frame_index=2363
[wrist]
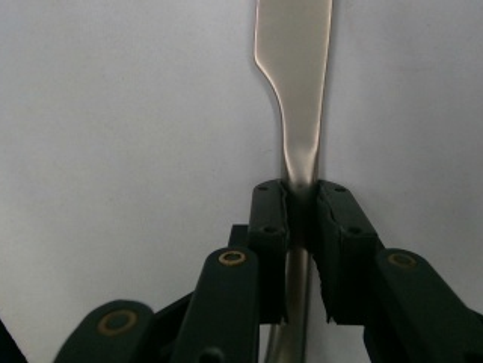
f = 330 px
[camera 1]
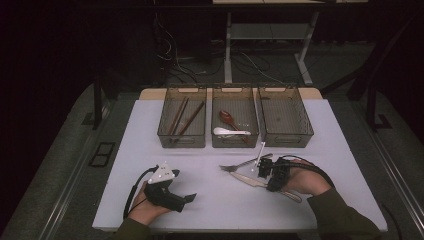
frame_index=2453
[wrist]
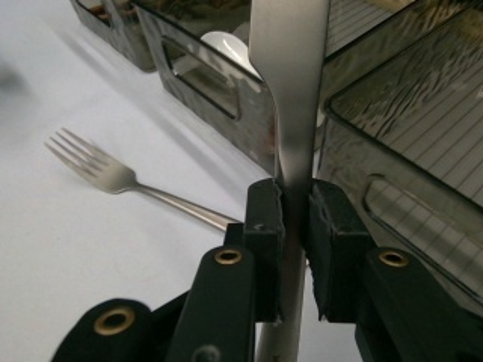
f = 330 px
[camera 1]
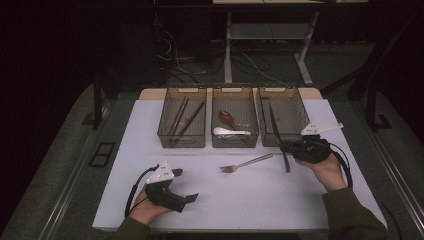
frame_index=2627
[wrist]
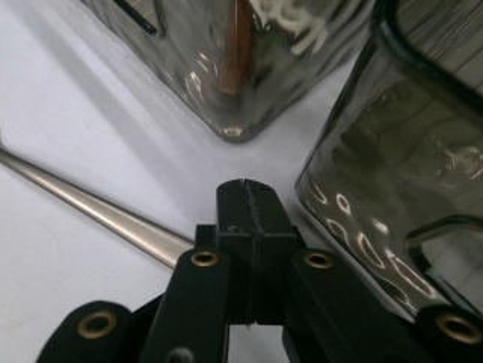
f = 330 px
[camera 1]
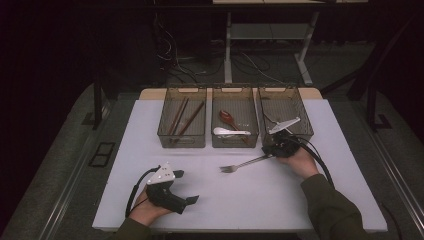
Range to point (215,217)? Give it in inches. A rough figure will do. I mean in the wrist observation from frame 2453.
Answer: 8in
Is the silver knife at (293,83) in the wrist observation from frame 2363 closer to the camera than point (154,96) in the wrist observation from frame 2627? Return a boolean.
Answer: True
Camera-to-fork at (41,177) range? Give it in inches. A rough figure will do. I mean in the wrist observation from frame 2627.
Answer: 5in
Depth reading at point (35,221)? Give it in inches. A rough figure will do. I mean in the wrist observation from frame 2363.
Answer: 4in
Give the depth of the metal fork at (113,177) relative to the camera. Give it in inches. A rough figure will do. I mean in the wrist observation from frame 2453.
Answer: 9in
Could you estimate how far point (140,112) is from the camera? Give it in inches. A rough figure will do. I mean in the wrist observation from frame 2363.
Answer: 4in
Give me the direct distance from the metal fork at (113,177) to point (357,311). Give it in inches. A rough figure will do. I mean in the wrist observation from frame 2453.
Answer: 8in
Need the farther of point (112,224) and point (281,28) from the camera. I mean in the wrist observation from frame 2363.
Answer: Point (112,224)
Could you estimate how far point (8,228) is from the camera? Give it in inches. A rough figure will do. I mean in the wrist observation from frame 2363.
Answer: 4in
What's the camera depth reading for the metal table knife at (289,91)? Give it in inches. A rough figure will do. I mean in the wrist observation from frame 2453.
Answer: 3in
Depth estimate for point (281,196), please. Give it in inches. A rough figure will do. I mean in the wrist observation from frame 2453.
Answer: 4in
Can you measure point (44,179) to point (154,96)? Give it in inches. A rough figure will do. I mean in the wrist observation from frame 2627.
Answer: 2in
